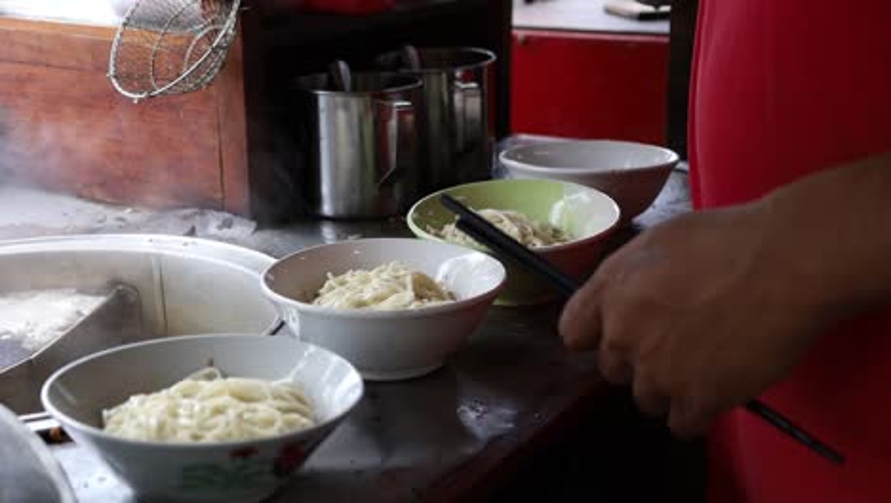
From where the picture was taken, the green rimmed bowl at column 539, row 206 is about 1.49 meters away.
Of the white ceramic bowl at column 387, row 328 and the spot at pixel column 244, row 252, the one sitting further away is the spot at pixel column 244, row 252.
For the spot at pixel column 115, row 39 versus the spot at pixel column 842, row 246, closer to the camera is the spot at pixel column 842, row 246.
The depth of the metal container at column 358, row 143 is 1.53 meters.
